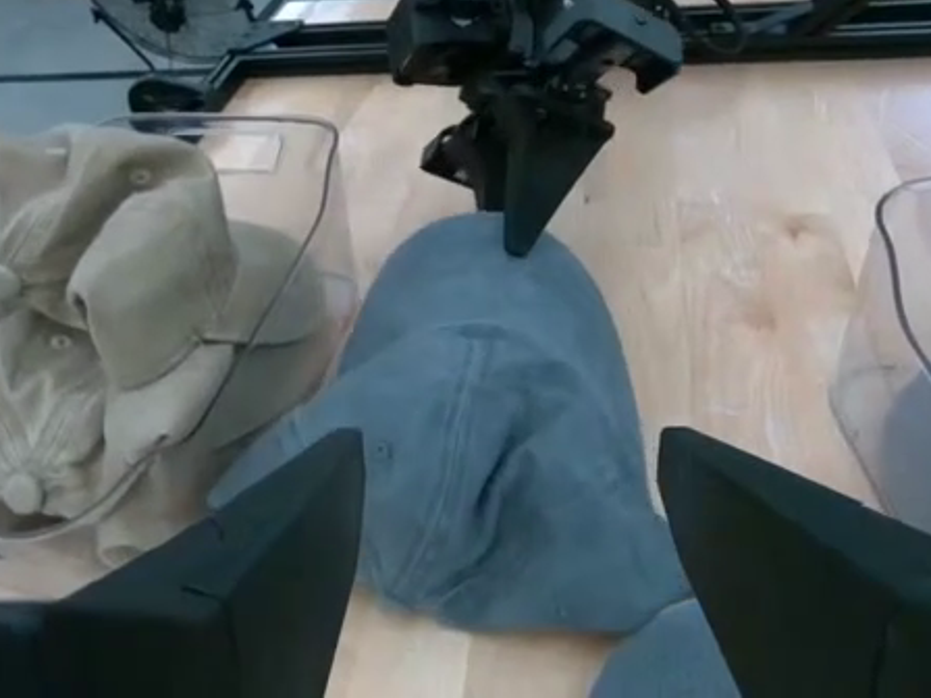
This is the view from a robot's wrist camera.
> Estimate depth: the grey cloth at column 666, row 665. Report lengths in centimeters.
24.9 centimeters
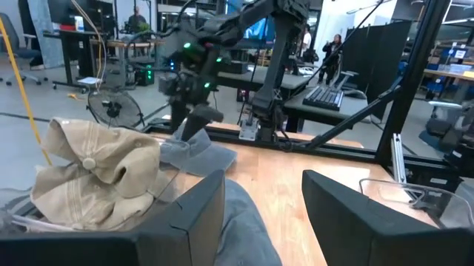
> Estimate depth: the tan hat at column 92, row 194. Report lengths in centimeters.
32.4 centimeters
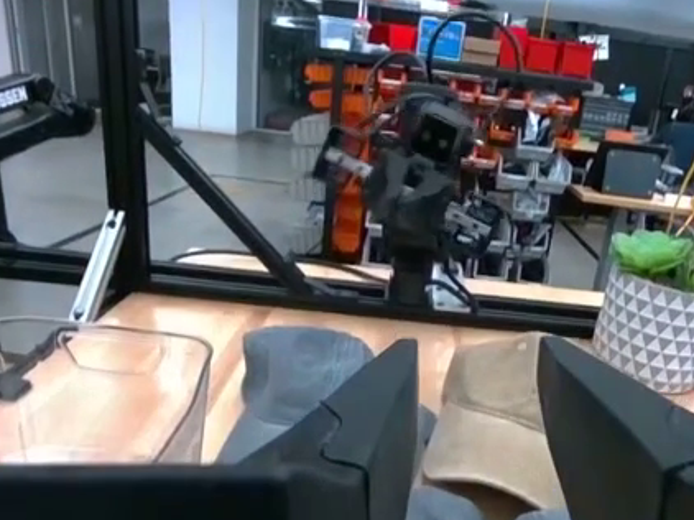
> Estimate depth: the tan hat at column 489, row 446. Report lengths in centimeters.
39.7 centimeters
